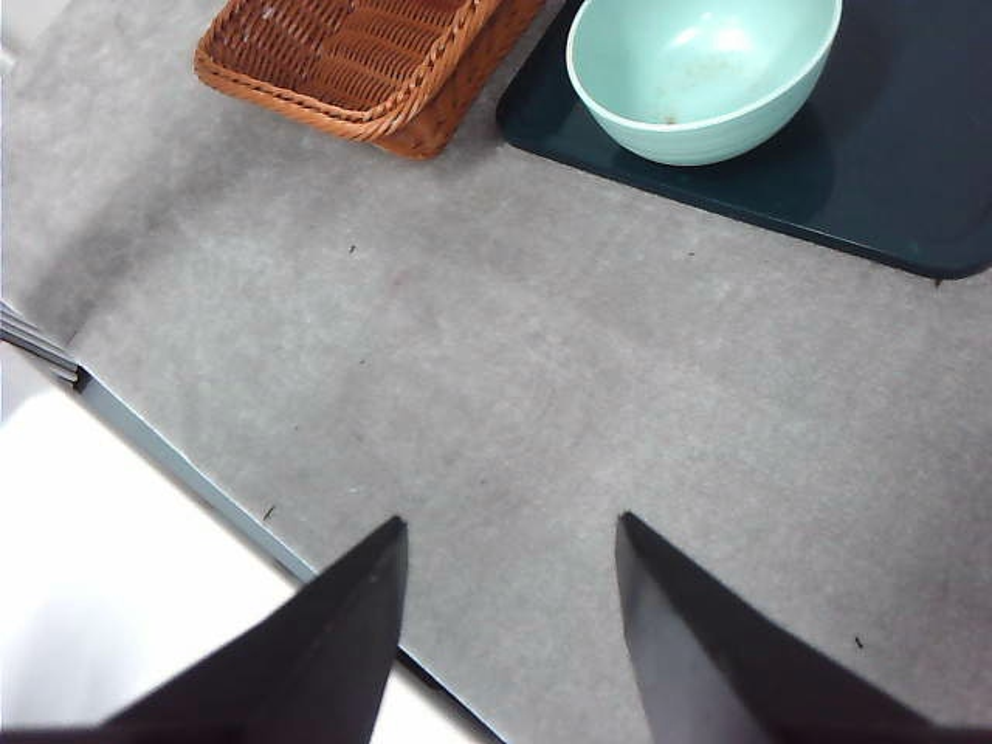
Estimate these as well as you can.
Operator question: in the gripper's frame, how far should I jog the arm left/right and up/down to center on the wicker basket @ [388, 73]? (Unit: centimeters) 8 centimeters to the left and 9 centimeters up.
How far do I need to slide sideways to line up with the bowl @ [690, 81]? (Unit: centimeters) 10 centimeters to the right.
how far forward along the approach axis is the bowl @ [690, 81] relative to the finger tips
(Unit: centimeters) 30 centimeters.
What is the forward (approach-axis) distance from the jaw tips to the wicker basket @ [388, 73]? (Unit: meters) 0.39 meters.
